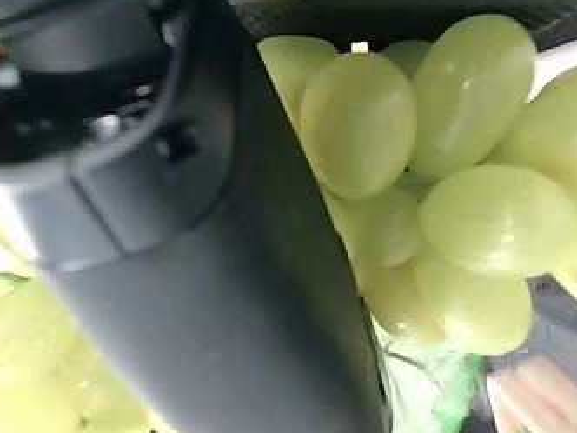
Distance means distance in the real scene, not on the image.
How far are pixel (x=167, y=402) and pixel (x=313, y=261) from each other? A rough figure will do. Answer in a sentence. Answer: The real-world distance between pixel (x=167, y=402) and pixel (x=313, y=261) is approximately 1 in.
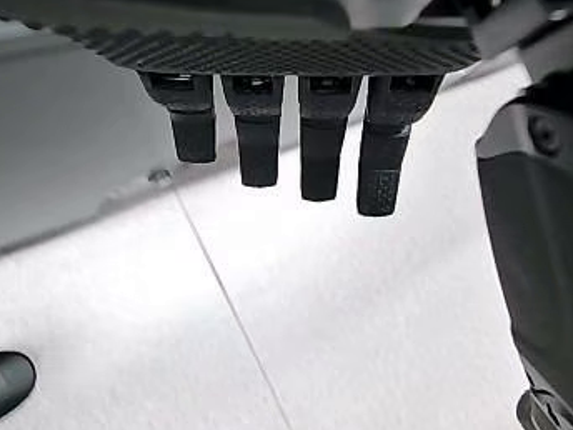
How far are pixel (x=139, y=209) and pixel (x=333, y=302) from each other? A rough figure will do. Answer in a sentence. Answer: The real-world distance between pixel (x=139, y=209) and pixel (x=333, y=302) is approximately 11 in.
